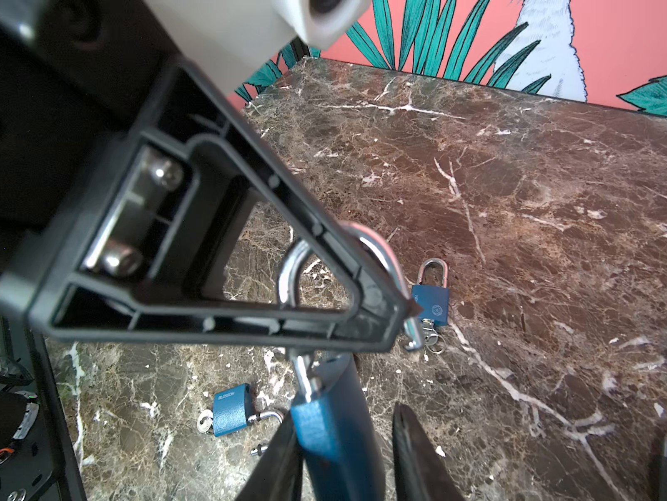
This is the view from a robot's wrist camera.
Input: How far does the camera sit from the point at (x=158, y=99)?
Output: 6.4 cm.
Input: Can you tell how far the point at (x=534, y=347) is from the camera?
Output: 23.8 cm.
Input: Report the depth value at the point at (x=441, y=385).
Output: 24.4 cm.
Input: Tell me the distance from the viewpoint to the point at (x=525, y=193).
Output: 32.3 cm.
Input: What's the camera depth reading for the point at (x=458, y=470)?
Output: 20.9 cm.
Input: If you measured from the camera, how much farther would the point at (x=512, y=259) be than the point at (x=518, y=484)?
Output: 9.1 cm.
